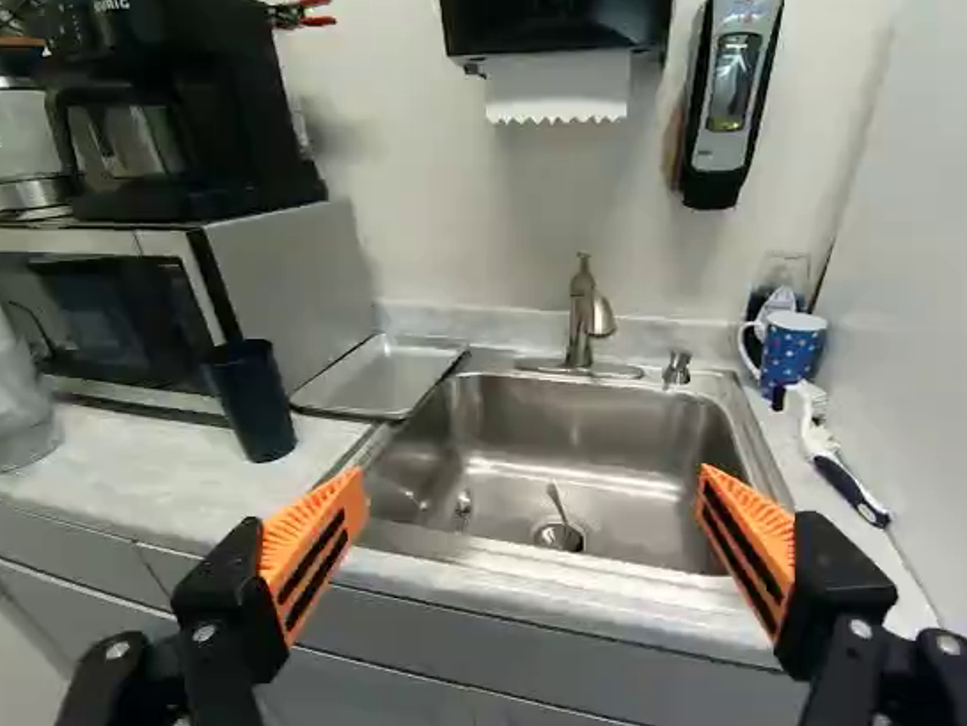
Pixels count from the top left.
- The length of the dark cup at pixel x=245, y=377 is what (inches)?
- I'd put the dark cup at pixel x=245, y=377 at 7.1 inches.
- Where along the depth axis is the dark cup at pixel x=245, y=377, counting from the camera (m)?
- 0.551 metres or so.
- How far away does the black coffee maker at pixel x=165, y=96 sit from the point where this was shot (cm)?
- It's about 60.0 centimetres away.
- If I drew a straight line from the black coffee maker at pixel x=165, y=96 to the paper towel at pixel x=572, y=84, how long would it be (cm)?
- Looks like 59.6 centimetres.
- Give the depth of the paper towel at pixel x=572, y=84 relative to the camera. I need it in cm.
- Roughly 56.6 centimetres from the viewpoint.
